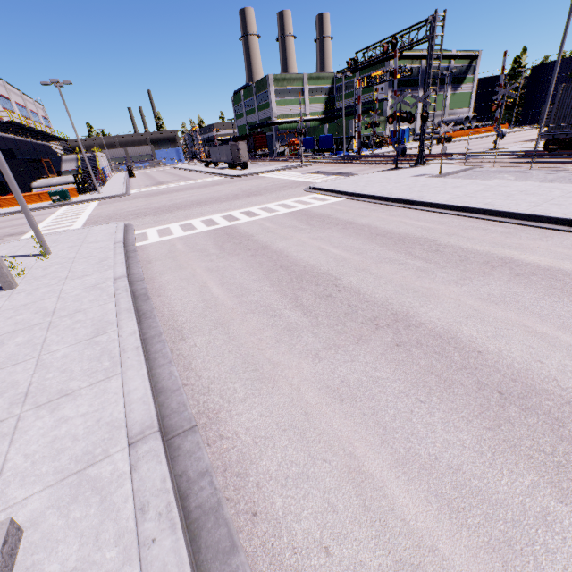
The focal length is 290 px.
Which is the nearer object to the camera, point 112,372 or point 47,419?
point 47,419

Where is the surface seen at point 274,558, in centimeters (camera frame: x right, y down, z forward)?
(-9, 231, 243)

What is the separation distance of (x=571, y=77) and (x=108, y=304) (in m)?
95.6

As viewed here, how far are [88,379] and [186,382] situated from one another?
1.44m

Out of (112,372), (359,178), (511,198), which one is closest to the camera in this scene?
(112,372)

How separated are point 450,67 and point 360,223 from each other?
67819 millimetres

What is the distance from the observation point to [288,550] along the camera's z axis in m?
2.46

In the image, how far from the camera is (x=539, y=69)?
215 ft

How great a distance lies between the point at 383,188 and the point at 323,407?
14.6 m

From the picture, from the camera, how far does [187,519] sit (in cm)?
269

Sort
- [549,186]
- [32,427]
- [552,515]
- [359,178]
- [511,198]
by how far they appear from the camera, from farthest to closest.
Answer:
[359,178] > [549,186] > [511,198] > [32,427] > [552,515]

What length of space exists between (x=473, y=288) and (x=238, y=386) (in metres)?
5.10

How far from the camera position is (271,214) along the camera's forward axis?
14.2m

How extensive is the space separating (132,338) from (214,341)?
1.45m

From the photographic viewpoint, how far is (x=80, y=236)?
13.1 m

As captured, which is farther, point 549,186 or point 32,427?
point 549,186

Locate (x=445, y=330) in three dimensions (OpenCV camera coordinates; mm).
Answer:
(2695, 747, 4832)

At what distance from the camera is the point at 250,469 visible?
3111mm

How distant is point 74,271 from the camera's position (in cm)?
882

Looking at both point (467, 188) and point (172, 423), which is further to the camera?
point (467, 188)

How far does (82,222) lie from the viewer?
17656 millimetres

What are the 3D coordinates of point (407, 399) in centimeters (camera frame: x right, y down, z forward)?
(158, 146, 370)

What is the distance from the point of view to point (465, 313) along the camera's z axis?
5195 millimetres
